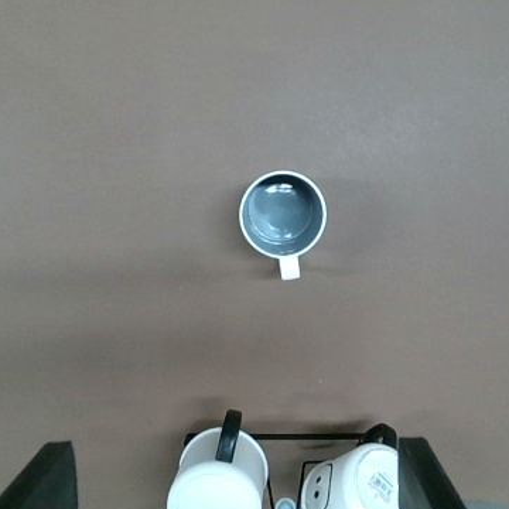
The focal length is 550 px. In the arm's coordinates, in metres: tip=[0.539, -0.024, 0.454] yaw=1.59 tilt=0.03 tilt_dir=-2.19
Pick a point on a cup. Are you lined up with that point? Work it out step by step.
Cup: pixel (215, 502)
Going straight down, the gripper lands at: (269, 262)
Error right in the image ≈ -0.048 m
Error up in the image ≈ -0.199 m
Image right, in the arm's axes = (cos(yaw), sin(yaw)) = (cos(1.59), sin(1.59)) = (-0.019, 1.000)
Image up, in the arm's axes = (-sin(yaw), cos(yaw)) = (-1.000, -0.019)
Move = error right × image right + error up × image up = -0.048 × (-0.019, 1.000) + (-0.199) × (-1.000, -0.019) = (0.200, -0.044) m
Target = tip + move = (0.539, -0.024) + (0.200, -0.044) = (0.739, -0.068) m
Distance to move = √(0.200² + (-0.044)²) = 0.205 m
Lined up (within 0.02 m)? 0.205 ≥ 0.02, so no
